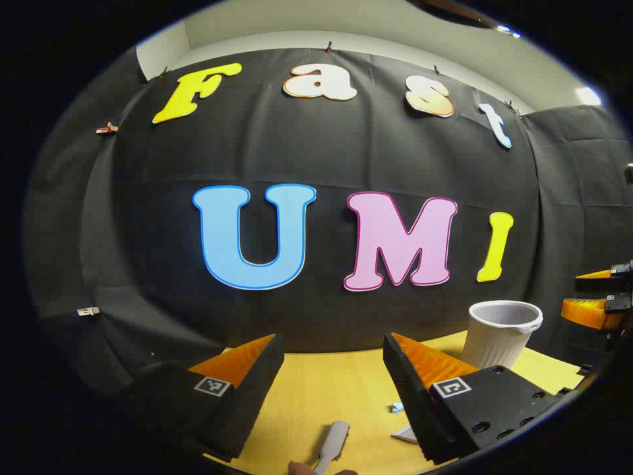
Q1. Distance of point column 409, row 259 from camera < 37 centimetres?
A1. no

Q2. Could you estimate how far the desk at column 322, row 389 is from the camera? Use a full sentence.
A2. The image puts the desk at column 322, row 389 at a depth of 43 centimetres.

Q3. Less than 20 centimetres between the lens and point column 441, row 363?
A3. yes

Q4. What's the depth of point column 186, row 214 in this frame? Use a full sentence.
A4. Point column 186, row 214 has a depth from the camera of 48 centimetres.

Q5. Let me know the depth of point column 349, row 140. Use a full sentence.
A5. Point column 349, row 140 has a depth from the camera of 51 centimetres.

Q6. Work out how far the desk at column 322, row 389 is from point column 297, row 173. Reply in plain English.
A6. Straight-line distance, the desk at column 322, row 389 to point column 297, row 173: 65 centimetres.

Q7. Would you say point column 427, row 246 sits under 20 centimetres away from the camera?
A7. no

